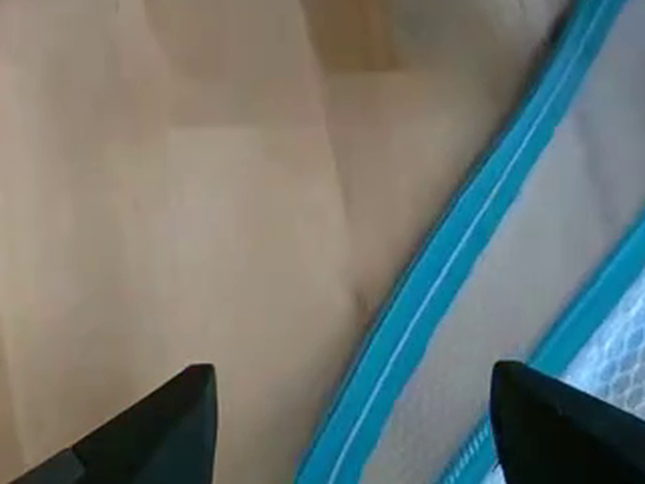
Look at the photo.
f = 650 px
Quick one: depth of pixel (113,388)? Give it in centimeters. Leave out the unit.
13.8
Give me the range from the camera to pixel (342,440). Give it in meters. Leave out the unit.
0.155
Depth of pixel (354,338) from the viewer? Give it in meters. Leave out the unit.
0.165
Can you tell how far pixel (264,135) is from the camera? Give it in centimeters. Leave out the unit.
16.7
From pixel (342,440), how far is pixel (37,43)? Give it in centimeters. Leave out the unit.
11.7
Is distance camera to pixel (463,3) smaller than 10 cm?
No.
